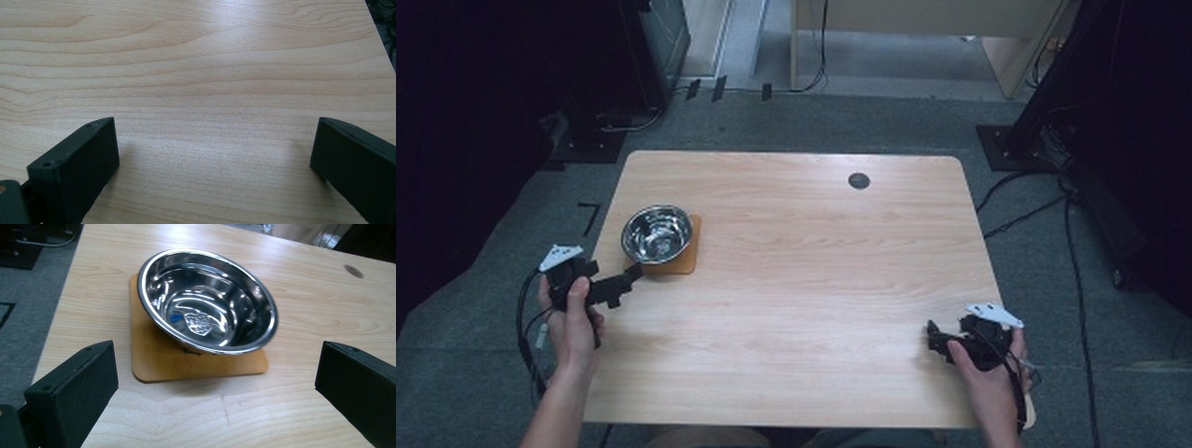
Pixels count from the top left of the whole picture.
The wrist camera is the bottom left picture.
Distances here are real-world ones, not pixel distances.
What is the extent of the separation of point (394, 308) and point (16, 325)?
1.250 metres

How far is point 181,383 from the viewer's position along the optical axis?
18.1 centimetres

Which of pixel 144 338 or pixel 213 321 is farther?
pixel 213 321

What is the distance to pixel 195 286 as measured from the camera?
241mm

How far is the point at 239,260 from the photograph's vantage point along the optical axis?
34.9 cm

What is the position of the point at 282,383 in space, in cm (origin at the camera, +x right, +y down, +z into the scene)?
(8.9, 5.1, 21.4)

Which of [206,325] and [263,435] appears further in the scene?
[206,325]

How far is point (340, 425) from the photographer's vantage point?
204mm

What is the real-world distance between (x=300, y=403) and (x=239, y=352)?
0.104 metres

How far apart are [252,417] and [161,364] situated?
0.095m

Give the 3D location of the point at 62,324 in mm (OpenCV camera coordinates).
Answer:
(-124, -11, 184)

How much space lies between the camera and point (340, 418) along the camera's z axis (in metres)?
0.208

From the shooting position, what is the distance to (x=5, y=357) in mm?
768

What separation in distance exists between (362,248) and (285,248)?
121.5 centimetres

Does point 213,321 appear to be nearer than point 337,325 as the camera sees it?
Yes

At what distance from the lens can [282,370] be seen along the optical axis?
22.5 centimetres

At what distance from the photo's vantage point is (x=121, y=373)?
17.2 centimetres
